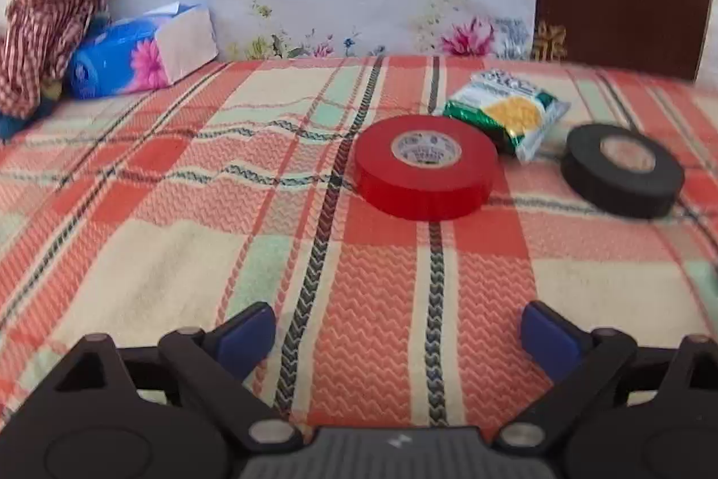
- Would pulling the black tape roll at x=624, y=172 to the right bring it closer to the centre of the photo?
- No.
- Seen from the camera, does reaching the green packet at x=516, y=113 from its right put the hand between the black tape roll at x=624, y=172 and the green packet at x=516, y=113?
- Yes.
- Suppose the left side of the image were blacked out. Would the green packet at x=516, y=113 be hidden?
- No.
